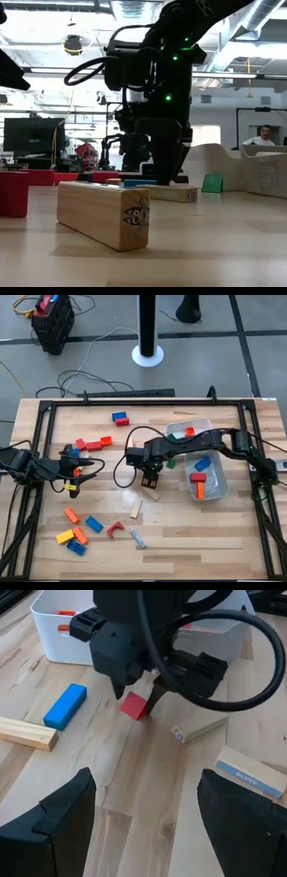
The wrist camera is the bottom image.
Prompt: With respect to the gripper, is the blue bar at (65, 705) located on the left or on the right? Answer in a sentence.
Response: To center on the blue bar at (65, 705), the arm must translate left.

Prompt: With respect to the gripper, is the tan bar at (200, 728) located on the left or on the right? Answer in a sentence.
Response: To center on the tan bar at (200, 728), the arm must translate right.

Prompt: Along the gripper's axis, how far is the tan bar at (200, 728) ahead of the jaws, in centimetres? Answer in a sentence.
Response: Measured along the approach axis, the fingertips are short of the tan bar at (200, 728) by 21.5 centimetres.

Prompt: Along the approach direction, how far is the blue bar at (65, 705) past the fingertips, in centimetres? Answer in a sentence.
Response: The blue bar at (65, 705) lies ahead of the gripper tips, along the gripper axis, by 23.7 centimetres.

